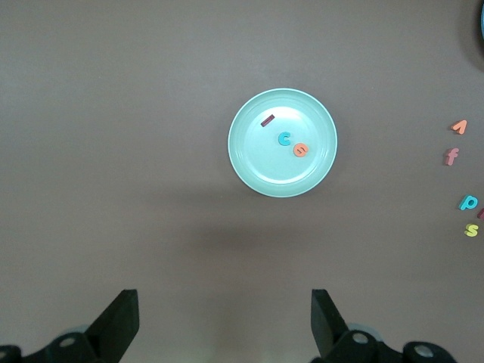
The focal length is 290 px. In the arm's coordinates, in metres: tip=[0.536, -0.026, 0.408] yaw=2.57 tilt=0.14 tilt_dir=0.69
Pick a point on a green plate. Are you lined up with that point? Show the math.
Green plate: pixel (246, 163)
Going straight down, the gripper lands at: (247, 171)
Offset right in the image ≈ -0.003 m
Offset up in the image ≈ 0.014 m
Image right, in the arm's axes = (cos(yaw), sin(yaw)) = (cos(2.57), sin(2.57)) = (-0.841, 0.541)
Image up, in the arm's axes = (-sin(yaw), cos(yaw)) = (-0.541, -0.841)
Move = offset right * image right + offset up * image up = -0.003 * (-0.841, 0.541) + 0.014 * (-0.541, -0.841) = (-0.005, -0.013) m
Target = tip + move = (0.536, -0.026) + (-0.005, -0.013) = (0.531, -0.039) m
Distance to move = sqrt((-0.005)^2 + (-0.013)^2) = 0.014 m
Lined up (within 0.02 m)? 0.014 < 0.02, so yes
